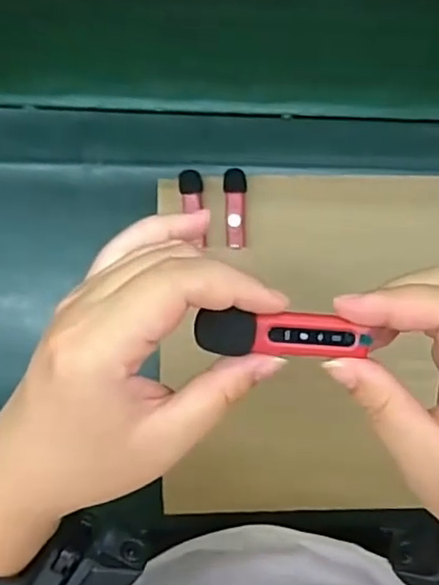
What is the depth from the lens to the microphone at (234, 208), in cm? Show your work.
Edges: (234, 167), (234, 249)
Physical size across the line of sight ≈ 6.9 cm
Size in pixels = 249 − 167 = 82 px
Focal length ≈ 630 px
Depth = focal length × physical size ÷ size in pixels = 630 × 6.9 ÷ 82 = 53.0 cm
